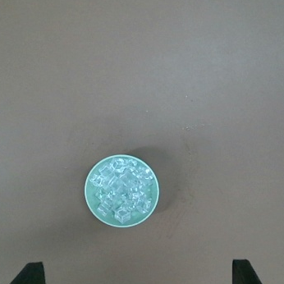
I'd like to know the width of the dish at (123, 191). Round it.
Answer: Somewhere near 14 cm.
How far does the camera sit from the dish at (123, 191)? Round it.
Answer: That's 58 cm.
